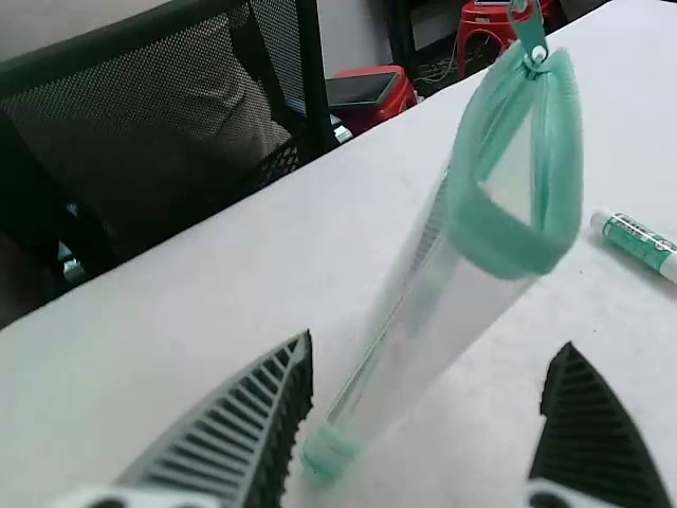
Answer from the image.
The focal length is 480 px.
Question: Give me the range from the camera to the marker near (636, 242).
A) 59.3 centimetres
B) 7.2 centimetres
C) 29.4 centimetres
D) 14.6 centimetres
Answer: C)

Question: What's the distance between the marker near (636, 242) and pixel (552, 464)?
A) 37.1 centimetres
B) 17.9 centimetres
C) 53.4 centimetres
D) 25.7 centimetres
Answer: D)

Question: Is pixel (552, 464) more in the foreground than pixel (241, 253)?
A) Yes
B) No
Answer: A)

